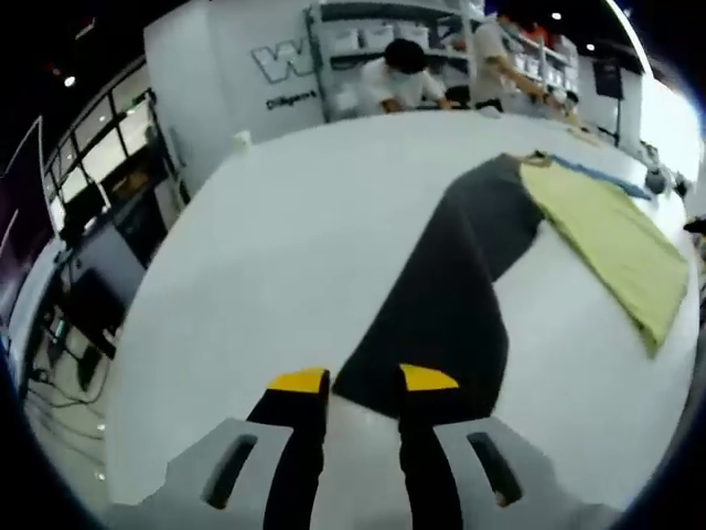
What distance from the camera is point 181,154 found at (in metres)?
1.583

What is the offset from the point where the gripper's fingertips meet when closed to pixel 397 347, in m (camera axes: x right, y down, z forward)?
(0.026, -0.001, 0.009)

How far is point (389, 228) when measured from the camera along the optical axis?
0.229m

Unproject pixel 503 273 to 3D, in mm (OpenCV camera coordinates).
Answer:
(118, 7, 165)

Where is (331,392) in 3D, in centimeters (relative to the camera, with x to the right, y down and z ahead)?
(-1.5, 7.3, 12.1)

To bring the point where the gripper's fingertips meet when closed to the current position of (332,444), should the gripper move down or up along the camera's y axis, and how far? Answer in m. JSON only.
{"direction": "down", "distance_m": 0.045}

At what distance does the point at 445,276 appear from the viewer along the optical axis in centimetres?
16.9

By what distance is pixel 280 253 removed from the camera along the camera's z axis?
0.741 ft

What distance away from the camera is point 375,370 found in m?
0.125

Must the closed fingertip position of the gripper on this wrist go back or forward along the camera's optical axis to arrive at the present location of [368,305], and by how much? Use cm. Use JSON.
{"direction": "forward", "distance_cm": 4.0}

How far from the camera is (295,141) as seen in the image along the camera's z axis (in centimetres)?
65.5

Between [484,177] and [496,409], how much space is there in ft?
0.939

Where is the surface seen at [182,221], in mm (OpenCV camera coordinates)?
(-343, -85, 359)

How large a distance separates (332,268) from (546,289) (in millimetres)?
182

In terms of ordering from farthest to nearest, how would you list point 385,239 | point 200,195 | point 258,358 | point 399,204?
point 200,195 → point 399,204 → point 385,239 → point 258,358

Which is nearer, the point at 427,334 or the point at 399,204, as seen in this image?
the point at 427,334

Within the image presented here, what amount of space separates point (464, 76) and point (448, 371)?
3380 mm

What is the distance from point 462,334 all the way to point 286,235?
19.9 centimetres

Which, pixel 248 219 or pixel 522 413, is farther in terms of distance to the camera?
pixel 248 219

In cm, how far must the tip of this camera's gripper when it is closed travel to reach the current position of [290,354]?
4.7

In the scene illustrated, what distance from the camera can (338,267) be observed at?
0.650ft

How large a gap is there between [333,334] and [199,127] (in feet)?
8.185

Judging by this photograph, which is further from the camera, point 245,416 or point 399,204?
point 399,204

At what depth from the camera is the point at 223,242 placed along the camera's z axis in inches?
10.38

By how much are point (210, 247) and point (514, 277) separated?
0.335m

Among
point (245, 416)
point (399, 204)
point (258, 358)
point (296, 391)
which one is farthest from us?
point (399, 204)

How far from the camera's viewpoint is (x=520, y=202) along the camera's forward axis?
0.710 ft
